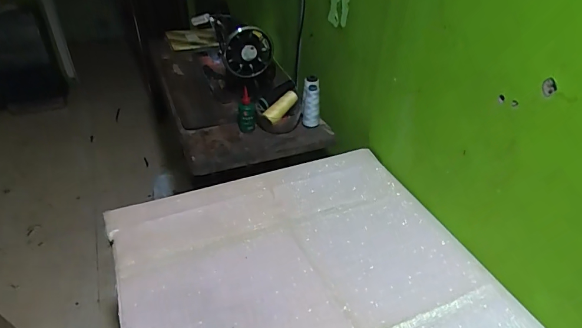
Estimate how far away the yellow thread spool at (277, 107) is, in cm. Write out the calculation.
Edges: (268, 119), (296, 94)
Actual size ≈ 10.1 cm
Apparent size = √((296 − 268)² + (119 − 94)²) = 38 px
Focal length ≈ 390 px
Depth = focal length × actual size / apparent size = 390 × 10.1 / 38 = 103.7 cm
